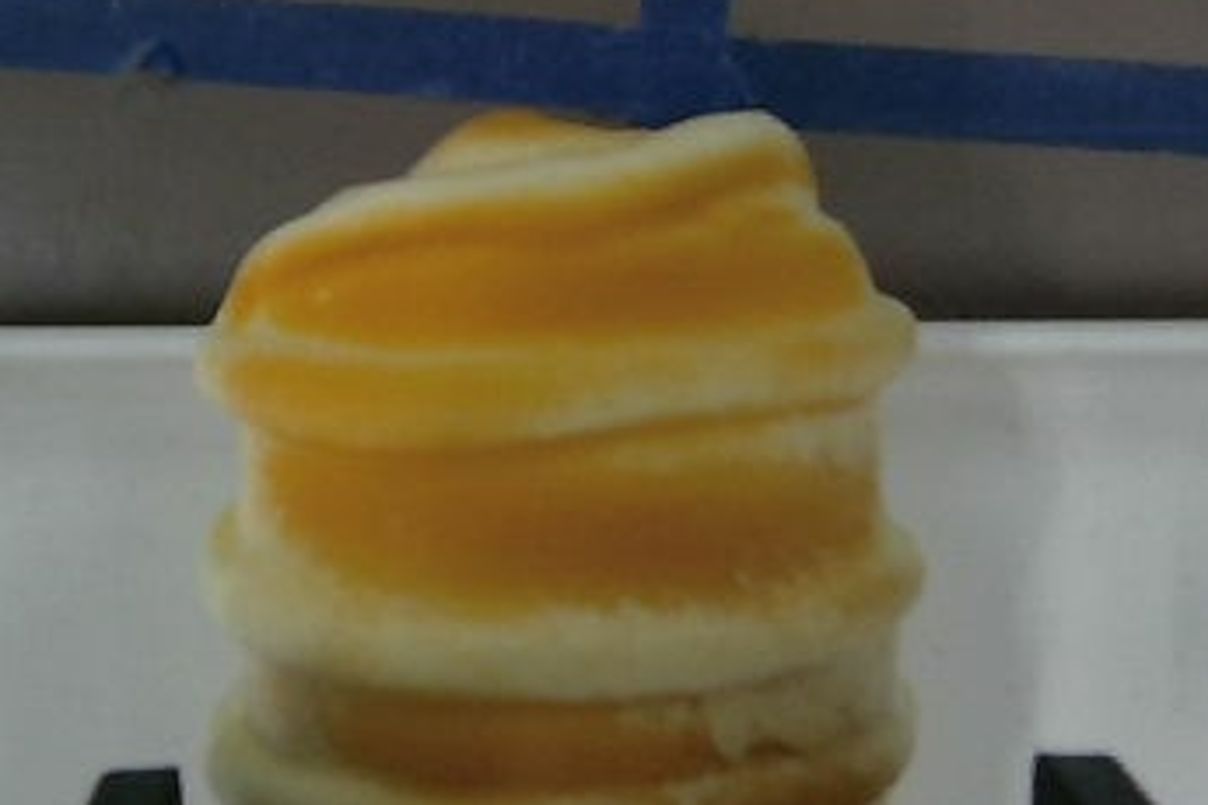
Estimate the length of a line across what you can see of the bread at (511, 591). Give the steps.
Physical size: about 6.3 cm
Opposite edges: (211, 591), (915, 591)
Size in the image = 915 - 211 = 704 px
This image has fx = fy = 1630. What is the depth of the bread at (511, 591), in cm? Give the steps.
Distance from the camera = focal length * physical size / size in the image = 1630 * 6.3 / 704 = 14.6 cm
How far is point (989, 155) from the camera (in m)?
0.18
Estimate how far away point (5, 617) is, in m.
0.19
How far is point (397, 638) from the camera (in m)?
0.14
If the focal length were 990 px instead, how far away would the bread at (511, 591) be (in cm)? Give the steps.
Distance from the camera = focal length * physical size / size in the image = 990 * 6.3 / 704 = 8.9 cm
